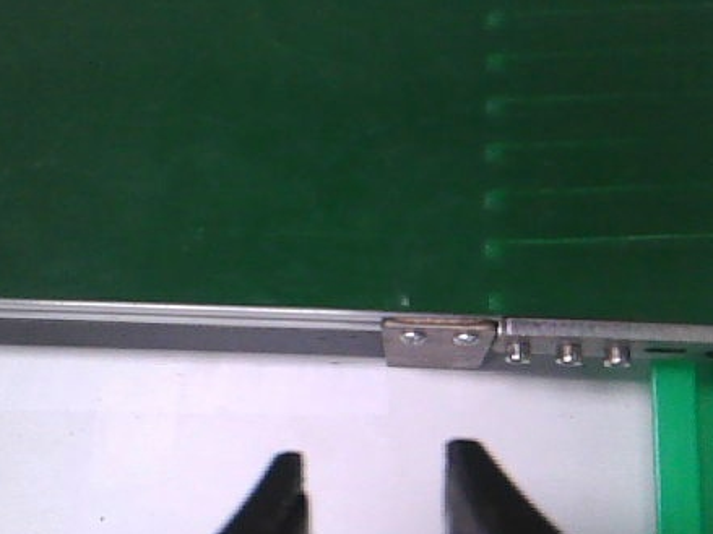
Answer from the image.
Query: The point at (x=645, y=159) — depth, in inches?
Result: Somewhere near 9.0 inches.
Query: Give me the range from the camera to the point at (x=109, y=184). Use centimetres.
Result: It's 23.2 centimetres away.
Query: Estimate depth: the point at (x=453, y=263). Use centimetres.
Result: It's 22.2 centimetres away.
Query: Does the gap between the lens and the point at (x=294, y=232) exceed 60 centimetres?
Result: No.
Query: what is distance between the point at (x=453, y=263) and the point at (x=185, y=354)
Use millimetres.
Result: Around 116 millimetres.
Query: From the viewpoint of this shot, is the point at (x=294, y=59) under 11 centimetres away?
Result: No.
